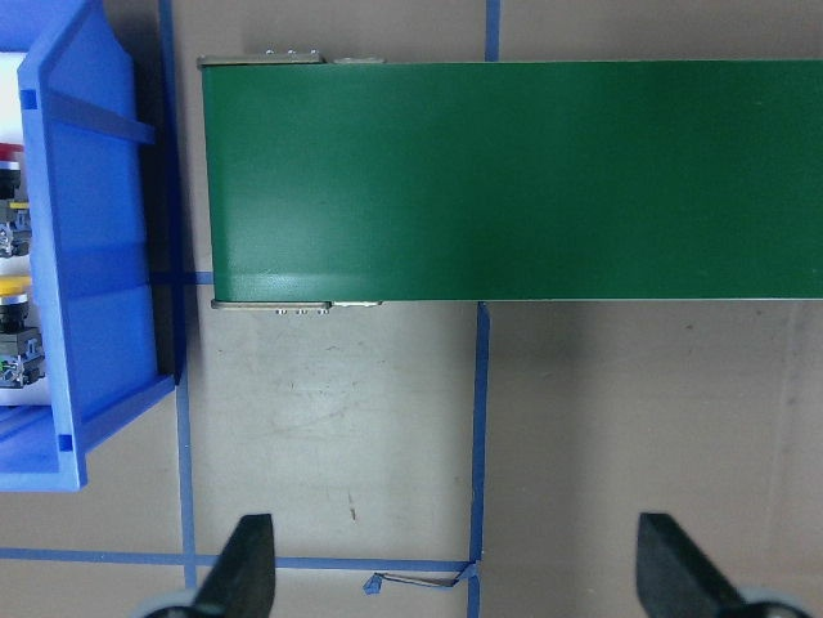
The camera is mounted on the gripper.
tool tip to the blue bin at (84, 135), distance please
0.341 m
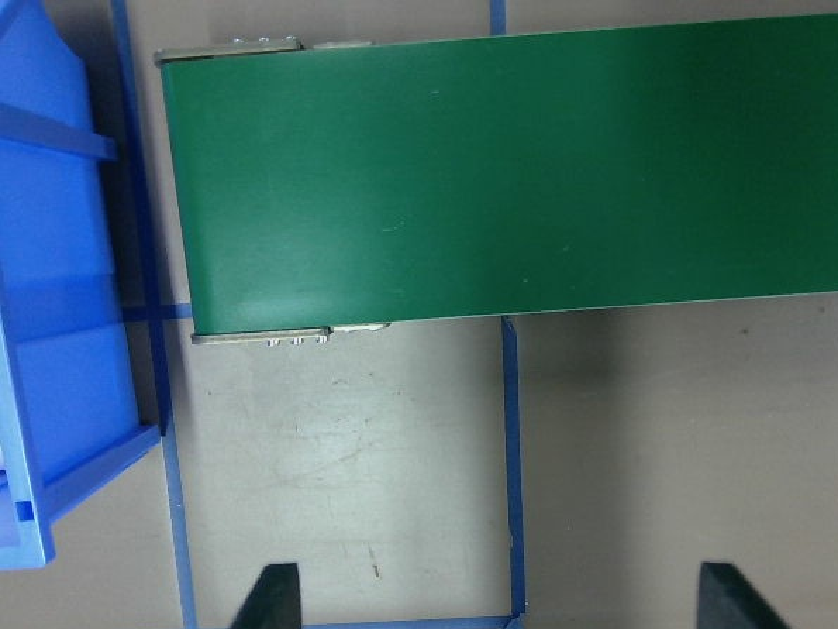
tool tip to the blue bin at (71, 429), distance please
0.309 m
